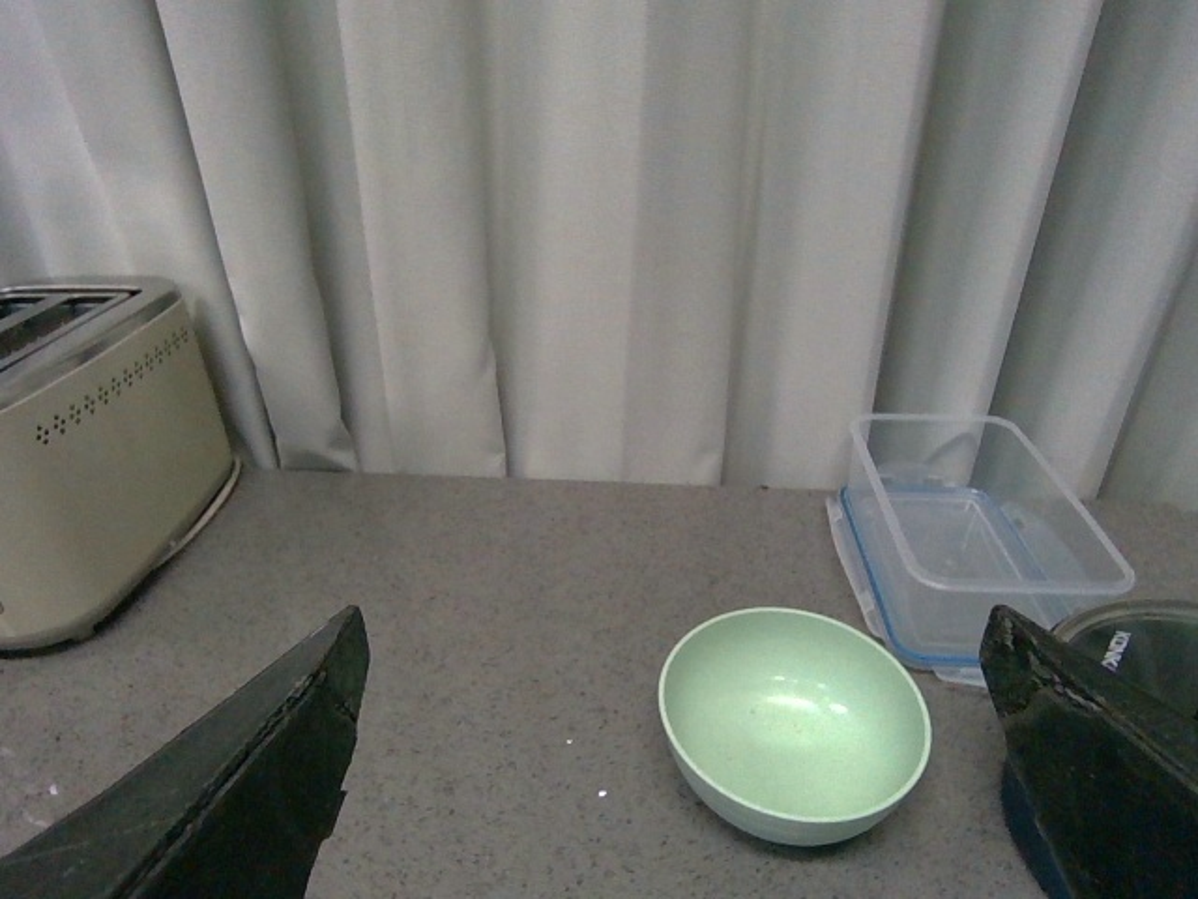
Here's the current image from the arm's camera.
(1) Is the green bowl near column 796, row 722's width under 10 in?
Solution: yes
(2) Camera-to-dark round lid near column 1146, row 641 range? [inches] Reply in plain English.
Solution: From the viewpoint of this photo, the dark round lid near column 1146, row 641 is 15.4 in away.
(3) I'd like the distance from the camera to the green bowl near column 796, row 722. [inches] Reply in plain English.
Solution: The picture puts the green bowl near column 796, row 722 at a depth of 16.9 in.
